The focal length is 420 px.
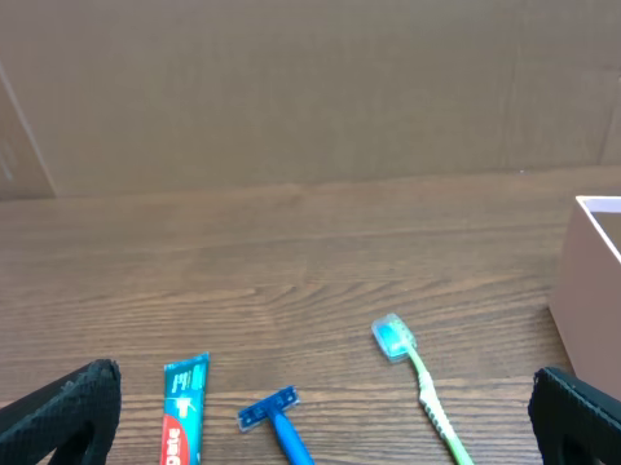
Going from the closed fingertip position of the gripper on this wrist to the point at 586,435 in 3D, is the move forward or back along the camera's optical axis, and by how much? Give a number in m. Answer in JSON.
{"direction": "back", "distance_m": 0.022}

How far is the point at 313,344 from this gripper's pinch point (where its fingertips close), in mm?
248

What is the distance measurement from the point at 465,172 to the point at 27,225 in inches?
23.92

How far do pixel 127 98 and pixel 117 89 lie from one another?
1.6cm

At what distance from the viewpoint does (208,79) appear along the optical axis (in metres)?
0.545

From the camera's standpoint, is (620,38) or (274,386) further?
(620,38)

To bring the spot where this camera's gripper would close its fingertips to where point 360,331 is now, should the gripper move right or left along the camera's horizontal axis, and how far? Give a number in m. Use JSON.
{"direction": "right", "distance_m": 0.038}

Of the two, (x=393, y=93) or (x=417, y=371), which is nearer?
(x=417, y=371)

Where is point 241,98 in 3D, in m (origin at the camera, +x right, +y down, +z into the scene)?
(-0.090, -0.176, 0.556)

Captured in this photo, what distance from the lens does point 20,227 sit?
570 mm

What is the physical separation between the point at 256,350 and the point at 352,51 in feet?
1.254

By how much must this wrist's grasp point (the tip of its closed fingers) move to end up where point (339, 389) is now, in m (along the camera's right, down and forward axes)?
(0.018, 0.077, 0.200)

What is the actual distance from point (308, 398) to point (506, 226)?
1.000 ft

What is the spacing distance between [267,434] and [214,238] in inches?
10.74

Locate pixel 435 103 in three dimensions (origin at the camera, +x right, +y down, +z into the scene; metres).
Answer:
(0.167, -0.171, 0.552)

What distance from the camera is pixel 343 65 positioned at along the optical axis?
53.1cm

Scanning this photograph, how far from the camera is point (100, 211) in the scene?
59.2cm

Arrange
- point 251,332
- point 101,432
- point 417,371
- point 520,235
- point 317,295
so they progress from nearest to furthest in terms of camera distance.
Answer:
point 101,432, point 417,371, point 251,332, point 317,295, point 520,235

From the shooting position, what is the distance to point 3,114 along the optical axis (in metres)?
0.580

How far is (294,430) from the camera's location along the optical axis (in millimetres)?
254

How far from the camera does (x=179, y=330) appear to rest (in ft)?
1.203

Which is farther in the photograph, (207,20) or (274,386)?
(207,20)

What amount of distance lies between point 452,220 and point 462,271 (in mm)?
101

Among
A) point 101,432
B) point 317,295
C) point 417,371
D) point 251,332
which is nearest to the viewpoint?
point 101,432

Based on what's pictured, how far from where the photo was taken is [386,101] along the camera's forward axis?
55.2 centimetres

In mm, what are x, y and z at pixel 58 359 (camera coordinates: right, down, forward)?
(-205, 104, 348)

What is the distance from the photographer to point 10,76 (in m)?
0.553
